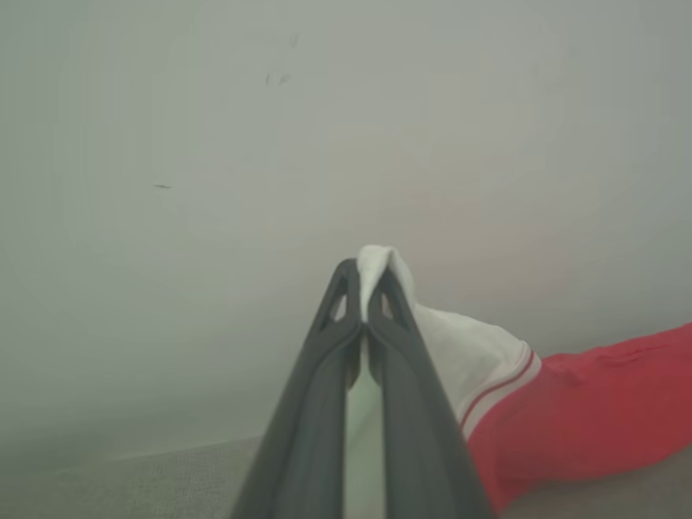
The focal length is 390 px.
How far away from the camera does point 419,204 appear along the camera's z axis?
41.3 centimetres

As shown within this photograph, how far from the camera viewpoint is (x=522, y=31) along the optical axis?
13.86 inches

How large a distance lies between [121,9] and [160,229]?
0.627 ft

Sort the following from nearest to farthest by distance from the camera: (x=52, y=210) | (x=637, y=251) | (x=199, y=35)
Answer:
(x=199, y=35), (x=52, y=210), (x=637, y=251)

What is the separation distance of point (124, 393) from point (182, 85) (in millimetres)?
356

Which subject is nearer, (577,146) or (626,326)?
(577,146)

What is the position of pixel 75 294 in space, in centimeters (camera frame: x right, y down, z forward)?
(-27.7, 3.6, 41.3)

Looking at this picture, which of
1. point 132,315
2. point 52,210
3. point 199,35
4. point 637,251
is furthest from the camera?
point 637,251

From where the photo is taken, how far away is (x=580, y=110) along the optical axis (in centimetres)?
39.1

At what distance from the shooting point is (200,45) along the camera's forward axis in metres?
0.328

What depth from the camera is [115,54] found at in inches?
12.76

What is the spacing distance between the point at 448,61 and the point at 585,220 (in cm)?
26.2

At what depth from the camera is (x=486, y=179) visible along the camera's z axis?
41.1 centimetres

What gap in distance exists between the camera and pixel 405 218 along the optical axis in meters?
0.418

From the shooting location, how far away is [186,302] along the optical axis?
431mm

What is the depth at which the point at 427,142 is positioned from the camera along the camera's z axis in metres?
0.385

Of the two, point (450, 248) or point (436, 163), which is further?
point (450, 248)

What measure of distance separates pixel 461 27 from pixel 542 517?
1.312ft

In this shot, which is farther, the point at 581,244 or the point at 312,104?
the point at 581,244

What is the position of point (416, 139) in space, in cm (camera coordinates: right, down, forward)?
(7.2, -12.3, 38.3)

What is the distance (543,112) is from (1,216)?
0.544 metres

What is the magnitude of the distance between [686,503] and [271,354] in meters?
0.398

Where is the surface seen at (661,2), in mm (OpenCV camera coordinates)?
(332, -271, 354)
